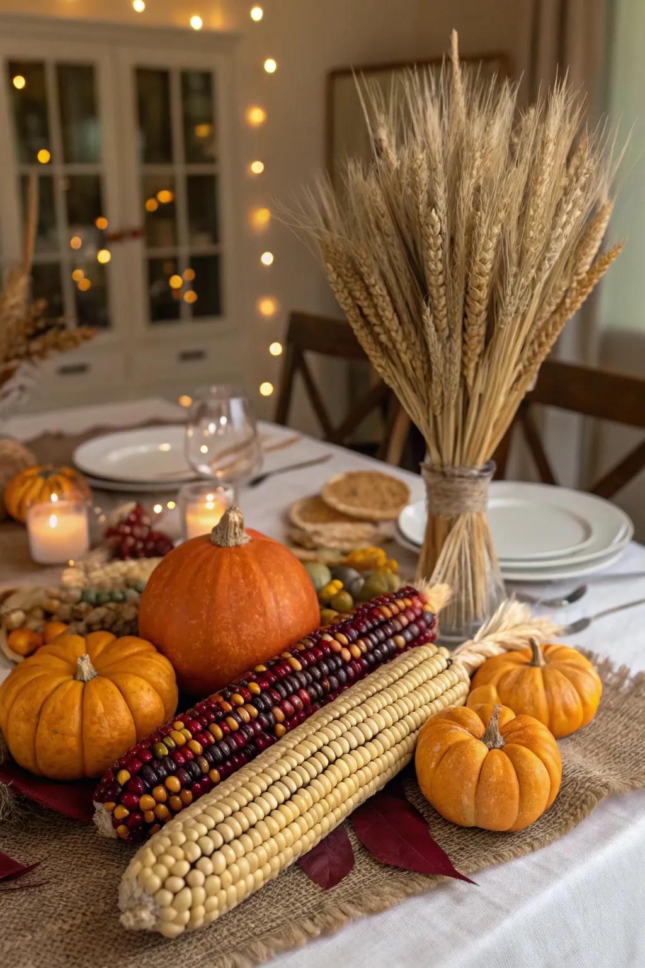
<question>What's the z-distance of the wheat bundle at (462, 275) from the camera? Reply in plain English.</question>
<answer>Depth: 0.951 metres.</answer>
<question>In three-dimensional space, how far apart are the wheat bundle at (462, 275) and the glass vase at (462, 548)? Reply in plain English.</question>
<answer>I'd say 0.209 metres.</answer>
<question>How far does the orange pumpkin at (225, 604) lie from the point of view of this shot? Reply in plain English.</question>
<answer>Maybe 0.918 metres.</answer>
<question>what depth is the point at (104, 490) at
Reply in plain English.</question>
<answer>1.437 metres or so.</answer>
